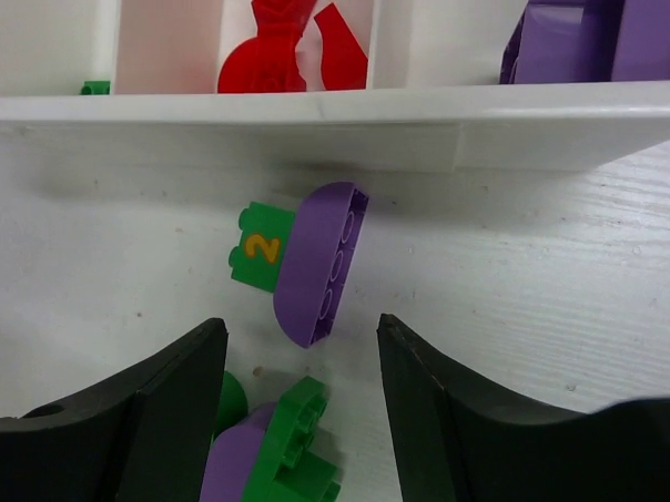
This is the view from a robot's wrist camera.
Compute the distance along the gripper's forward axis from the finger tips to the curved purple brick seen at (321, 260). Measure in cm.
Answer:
around 2.4 centimeters
